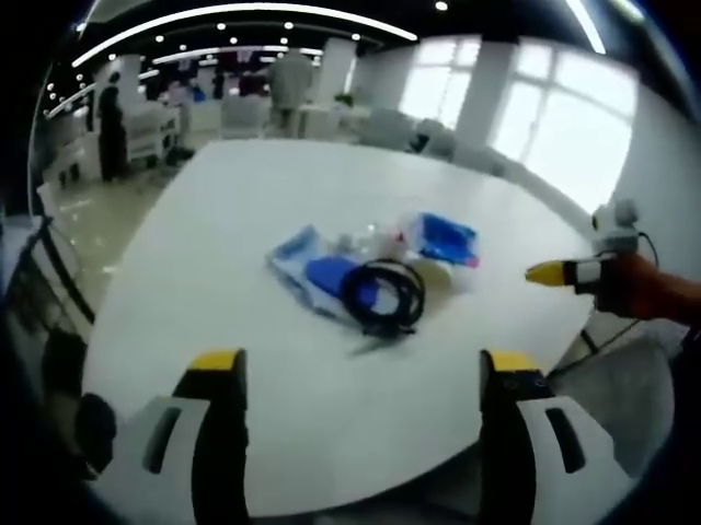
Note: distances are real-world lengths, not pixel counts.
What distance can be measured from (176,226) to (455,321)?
0.508 meters

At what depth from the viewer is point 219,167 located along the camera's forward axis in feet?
1.856

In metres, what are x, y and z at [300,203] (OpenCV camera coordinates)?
(-0.128, -0.114, 0.485)

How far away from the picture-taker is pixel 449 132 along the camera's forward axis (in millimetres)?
2428

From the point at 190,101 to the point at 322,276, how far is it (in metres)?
3.837

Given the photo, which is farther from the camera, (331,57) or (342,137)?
(331,57)

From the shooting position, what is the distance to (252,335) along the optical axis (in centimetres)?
23.2

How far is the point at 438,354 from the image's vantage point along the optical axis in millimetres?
265

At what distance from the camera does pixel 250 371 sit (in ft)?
0.654

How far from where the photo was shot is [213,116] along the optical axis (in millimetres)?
2902

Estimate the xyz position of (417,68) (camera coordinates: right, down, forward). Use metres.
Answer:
(1.064, -3.456, 3.135)

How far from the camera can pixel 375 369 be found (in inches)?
9.30

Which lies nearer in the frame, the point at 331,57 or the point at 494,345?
the point at 494,345

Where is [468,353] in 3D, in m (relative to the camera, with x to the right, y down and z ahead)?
(0.147, 0.132, 0.273)

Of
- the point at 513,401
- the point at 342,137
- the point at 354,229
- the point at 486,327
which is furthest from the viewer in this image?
the point at 342,137

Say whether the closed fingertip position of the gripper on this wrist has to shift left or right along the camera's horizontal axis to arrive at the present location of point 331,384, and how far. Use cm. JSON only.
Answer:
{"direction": "left", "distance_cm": 2.7}

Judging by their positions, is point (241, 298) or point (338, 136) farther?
point (338, 136)

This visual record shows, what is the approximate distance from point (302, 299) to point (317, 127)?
2983 mm

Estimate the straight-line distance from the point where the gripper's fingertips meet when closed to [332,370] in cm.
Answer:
12.5

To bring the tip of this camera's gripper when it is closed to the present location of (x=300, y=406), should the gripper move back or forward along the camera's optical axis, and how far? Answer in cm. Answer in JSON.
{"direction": "forward", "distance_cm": 6.1}

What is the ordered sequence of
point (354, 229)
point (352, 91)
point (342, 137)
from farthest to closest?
1. point (352, 91)
2. point (342, 137)
3. point (354, 229)

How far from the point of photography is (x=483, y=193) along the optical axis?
98.5 centimetres

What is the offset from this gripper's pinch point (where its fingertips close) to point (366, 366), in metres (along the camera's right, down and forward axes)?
(0.010, 0.071, 0.112)

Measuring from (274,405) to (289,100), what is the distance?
278.2 centimetres

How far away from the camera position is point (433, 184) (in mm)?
841

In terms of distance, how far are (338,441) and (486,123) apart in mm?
3276

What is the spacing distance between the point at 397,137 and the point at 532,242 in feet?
6.705
